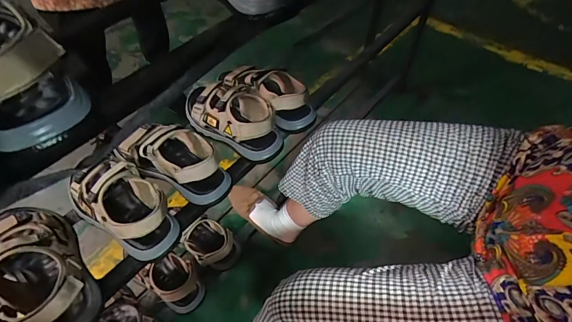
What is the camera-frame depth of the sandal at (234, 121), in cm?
71.0
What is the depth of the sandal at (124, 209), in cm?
56.6
